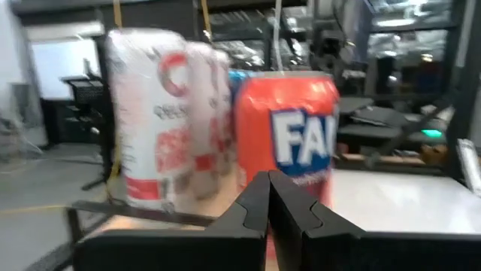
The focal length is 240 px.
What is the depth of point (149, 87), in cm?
16.7
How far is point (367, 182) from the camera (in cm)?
62.8
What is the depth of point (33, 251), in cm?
164.9
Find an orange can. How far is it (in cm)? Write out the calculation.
Pixel: (286, 106)
Endpoints: (236, 130), (335, 139)
Size in pixels = √((335 − 236)² + (139 − 130)²) = 99 px
True size ≈ 6.1 cm
Distance = focal length × true size / size in pixels = 240 × 6.1 / 99 = 14.8 cm
